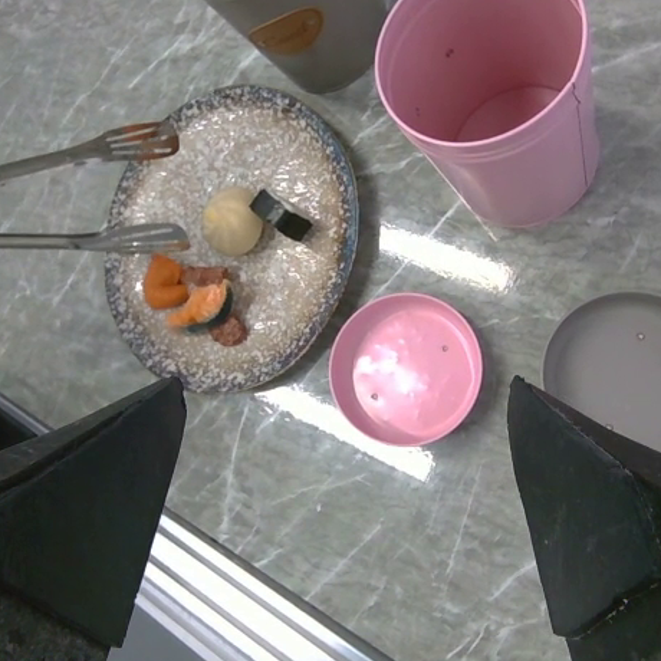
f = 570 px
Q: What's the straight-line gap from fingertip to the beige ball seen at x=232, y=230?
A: approx. 34.2 centimeters
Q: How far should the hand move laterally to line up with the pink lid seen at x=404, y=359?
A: 3.6 centimeters to the right
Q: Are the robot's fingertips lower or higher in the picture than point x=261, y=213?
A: lower
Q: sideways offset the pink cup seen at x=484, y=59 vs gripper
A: 8.4 centimeters to the right
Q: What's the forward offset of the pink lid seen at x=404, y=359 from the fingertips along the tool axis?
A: approx. 17.2 centimeters
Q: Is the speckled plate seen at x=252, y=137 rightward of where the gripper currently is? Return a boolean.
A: false
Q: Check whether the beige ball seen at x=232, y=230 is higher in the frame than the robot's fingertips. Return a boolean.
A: true
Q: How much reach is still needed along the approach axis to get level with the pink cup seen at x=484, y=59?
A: approx. 29.0 centimeters
